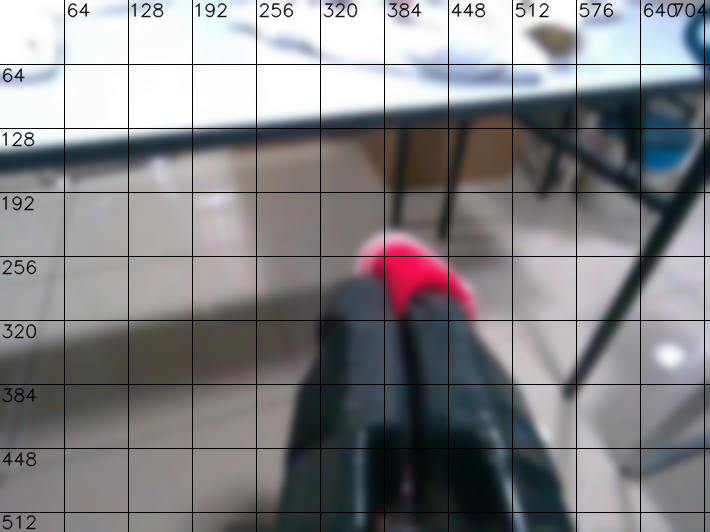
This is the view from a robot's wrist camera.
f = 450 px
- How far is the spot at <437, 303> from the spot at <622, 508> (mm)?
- 985 mm
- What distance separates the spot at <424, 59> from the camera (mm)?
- 404 mm
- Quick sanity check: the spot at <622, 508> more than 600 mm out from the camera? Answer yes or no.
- Yes
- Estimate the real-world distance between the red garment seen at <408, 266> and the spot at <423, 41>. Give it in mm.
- 383 mm
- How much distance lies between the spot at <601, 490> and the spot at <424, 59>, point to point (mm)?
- 849 mm
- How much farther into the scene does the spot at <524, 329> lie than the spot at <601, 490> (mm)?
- 284 mm
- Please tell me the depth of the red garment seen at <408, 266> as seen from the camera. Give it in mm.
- 91 mm
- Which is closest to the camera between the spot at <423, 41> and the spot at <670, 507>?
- The spot at <423, 41>
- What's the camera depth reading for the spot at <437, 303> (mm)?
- 77 mm
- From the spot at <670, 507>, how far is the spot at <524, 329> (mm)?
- 441 mm
